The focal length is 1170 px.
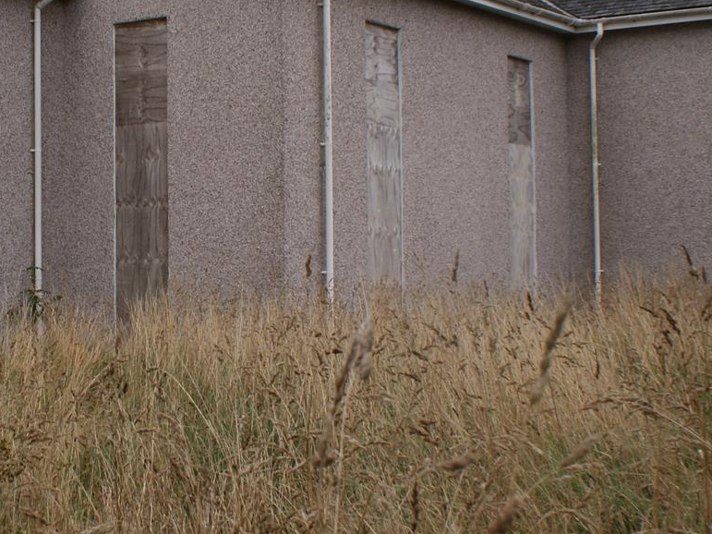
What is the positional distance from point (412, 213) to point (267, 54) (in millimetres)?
2524

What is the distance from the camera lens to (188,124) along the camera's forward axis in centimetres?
1077

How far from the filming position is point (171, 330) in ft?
25.4

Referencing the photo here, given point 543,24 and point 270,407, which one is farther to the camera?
point 543,24

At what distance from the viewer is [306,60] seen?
10.5 meters

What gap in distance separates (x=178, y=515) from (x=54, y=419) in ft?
5.15

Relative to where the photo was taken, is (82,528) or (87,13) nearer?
(82,528)

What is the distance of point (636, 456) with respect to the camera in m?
4.62

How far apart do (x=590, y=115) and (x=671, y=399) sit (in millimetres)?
10933

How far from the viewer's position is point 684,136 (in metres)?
14.7

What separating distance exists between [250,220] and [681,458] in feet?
21.9

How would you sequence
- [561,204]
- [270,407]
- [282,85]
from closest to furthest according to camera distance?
[270,407] < [282,85] < [561,204]

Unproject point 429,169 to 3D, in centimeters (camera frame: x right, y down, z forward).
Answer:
(74, -102, 1235)

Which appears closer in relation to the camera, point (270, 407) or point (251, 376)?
point (270, 407)

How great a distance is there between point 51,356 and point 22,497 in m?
2.87

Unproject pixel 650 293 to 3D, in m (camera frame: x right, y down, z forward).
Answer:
(2.20, 0.18, 9.41)

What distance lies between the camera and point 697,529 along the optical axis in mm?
3802

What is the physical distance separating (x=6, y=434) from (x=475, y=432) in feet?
6.47

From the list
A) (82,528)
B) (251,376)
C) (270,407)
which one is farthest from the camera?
(251,376)

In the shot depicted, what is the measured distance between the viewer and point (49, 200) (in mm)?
11304

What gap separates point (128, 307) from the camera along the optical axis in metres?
10.9

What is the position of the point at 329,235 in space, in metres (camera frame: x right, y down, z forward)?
(-0.25, -0.29, 10.59)

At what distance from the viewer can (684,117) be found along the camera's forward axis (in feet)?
48.2
